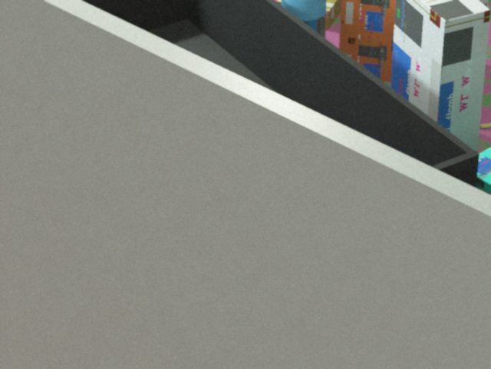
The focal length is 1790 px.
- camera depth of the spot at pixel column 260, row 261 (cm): 138
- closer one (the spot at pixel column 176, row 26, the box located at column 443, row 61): box located at column 443, row 61
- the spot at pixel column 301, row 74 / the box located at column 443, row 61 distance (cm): 21
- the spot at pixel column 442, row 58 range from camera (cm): 200
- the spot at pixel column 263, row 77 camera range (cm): 223
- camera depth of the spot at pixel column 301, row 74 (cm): 215
